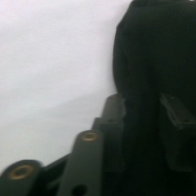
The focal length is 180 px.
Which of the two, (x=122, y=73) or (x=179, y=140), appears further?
(x=122, y=73)

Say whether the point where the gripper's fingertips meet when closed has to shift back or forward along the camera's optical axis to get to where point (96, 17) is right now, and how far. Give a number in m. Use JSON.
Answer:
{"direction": "forward", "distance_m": 0.023}

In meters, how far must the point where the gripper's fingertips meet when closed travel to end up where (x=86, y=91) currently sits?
0.036

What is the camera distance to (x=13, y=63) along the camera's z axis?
118 millimetres

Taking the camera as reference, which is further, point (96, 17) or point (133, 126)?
point (96, 17)

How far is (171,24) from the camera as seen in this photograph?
117mm

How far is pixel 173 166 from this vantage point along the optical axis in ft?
0.239

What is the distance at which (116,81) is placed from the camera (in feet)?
0.320

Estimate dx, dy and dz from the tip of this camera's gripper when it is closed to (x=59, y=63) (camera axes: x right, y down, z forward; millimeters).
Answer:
(-51, -29, 10)

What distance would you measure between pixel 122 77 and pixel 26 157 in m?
0.067

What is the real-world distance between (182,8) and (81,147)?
126 millimetres

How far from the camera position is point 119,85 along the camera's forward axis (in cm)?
9.7

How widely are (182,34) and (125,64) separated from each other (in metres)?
0.053

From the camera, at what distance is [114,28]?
0.411 ft

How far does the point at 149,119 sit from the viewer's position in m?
0.091

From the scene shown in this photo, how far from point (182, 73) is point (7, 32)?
117 millimetres

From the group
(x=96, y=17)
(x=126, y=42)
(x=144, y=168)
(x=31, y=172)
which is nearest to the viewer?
(x=31, y=172)

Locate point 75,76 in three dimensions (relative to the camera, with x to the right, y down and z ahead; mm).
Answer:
(-14, -14, 117)

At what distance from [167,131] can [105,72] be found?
0.050m

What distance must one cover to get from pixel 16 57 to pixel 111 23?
0.069m

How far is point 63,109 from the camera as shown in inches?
4.31

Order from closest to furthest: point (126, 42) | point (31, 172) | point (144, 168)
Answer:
point (31, 172)
point (144, 168)
point (126, 42)

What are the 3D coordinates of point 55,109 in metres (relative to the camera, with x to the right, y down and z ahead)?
(-0.024, 0.007, 0.109)

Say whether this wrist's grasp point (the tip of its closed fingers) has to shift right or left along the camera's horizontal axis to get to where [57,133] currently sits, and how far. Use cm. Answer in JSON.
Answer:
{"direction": "left", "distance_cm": 4.9}

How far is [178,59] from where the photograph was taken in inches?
4.32

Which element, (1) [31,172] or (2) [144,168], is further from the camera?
(2) [144,168]

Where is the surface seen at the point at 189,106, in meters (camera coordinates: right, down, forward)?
(0.055, 0.005, 0.100)
